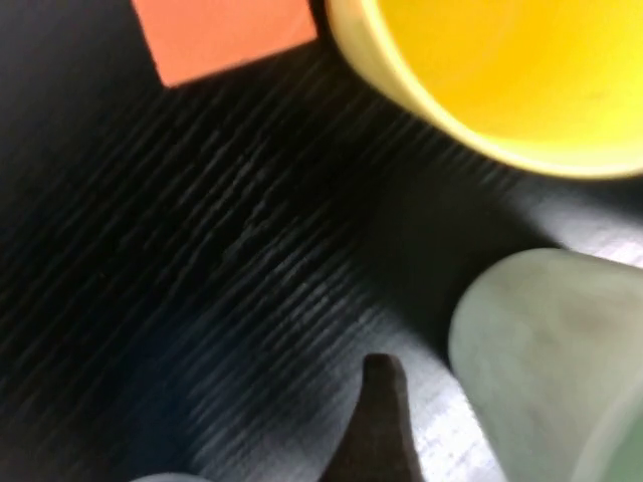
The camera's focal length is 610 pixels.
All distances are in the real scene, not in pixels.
Please determine how far apart the spot at pixel (259, 426) and the spot at pixel (12, 454) are.
Answer: 7.7 centimeters
Can you measure the spot at pixel (565, 276) to the spot at pixel (255, 326)?
Answer: 9.3 centimeters
For the spot at pixel (424, 38) and the spot at pixel (259, 426), whose distance to the camera is larger?
Answer: the spot at pixel (259, 426)
I'd like the distance from the camera to the spot at pixel (565, 276).
Answer: 16.4 centimeters
What's the distance to the spot at pixel (584, 270) from the camera position?
Answer: 16.4 centimeters
distance from the spot at pixel (584, 270) to the spot at pixel (567, 182)?
Answer: 4.9 centimeters
Range to the spot at pixel (567, 182)?
Answer: 20.3 centimeters
Estimate the distance between the camera and the spot at pixel (255, 326).
Answer: 19.5 centimeters
